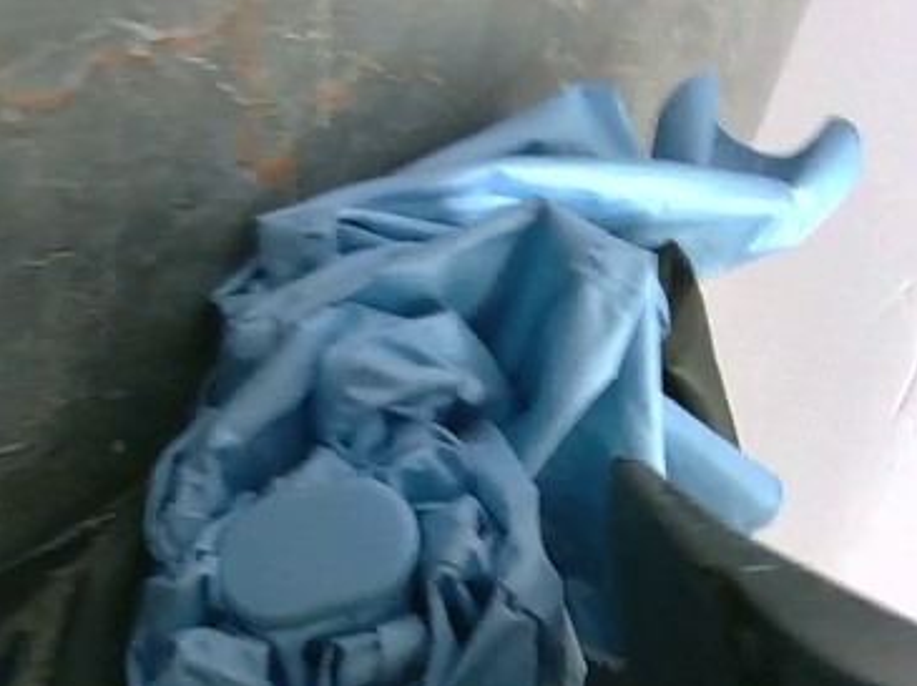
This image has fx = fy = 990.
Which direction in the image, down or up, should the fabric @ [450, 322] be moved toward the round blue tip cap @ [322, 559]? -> Down.
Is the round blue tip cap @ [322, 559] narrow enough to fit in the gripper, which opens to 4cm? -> Yes.
